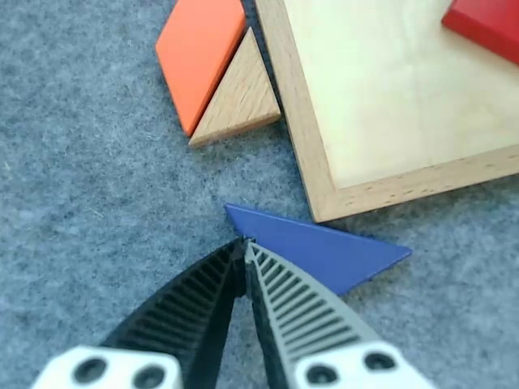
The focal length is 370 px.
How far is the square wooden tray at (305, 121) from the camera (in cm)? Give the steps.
Physical size ≈ 8.0 cm
Edges: (284, 112), (501, 57)
Apparent size = sqrt((501 - 284)^2 + (112 - 57)^2) = 224 px
Depth = focal length * physical size / apparent size = 370 * 8.0 / 224 = 13.2 cm
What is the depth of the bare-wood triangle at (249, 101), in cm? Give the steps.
Physical size ≈ 2.5 cm
Edges: (218, 85), (280, 117)
Apparent size = sqrt((280 - 218)^2 + (117 - 85)^2) = 70 px
Depth = focal length * physical size / apparent size = 370 * 2.5 / 70 = 13.2 cm
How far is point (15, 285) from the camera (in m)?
0.14
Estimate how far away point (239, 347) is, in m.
0.13
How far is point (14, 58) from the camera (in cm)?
14.2
